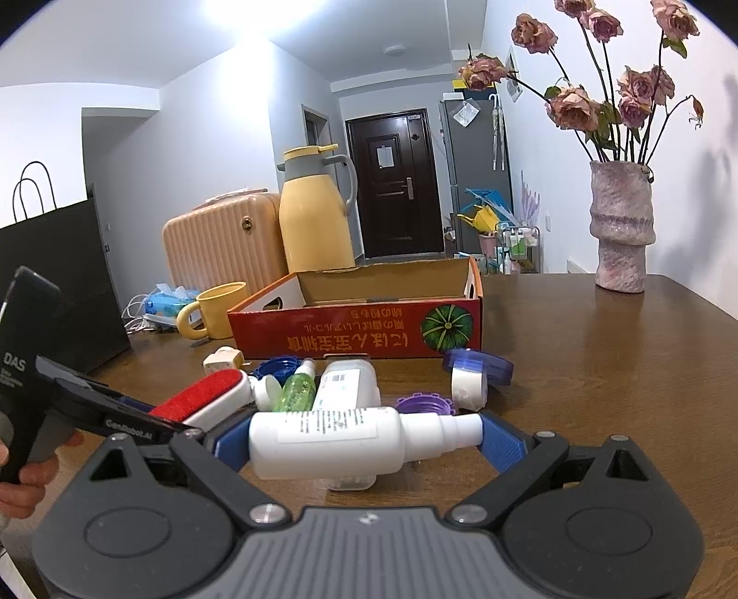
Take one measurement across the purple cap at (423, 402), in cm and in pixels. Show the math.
Real span ≈ 4.8 cm
Endpoints: (396, 402), (453, 404)
Span in the image = sqrt((453 - 396)^2 + (404 - 402)^2) = 57 px
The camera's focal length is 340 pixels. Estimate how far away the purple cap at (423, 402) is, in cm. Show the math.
Distance from the camera = focal length * real span / span in the image = 340 * 4.8 / 57 = 28.6 cm
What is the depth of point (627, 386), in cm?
27.2
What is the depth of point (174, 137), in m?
2.69
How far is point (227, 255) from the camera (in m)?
0.68
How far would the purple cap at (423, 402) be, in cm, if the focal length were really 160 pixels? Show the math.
Distance from the camera = focal length * real span / span in the image = 160 * 4.8 / 57 = 13.5 cm
